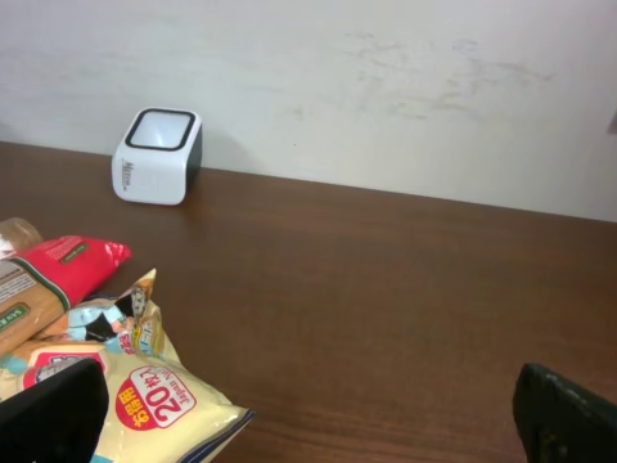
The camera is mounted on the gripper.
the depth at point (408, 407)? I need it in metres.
0.295 m.
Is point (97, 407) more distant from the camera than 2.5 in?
Yes.
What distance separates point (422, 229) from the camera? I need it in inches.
21.2 in.
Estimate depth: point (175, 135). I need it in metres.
0.532 m.
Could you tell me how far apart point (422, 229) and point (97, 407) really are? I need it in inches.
19.2 in.
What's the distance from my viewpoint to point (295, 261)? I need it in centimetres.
44.3 cm.
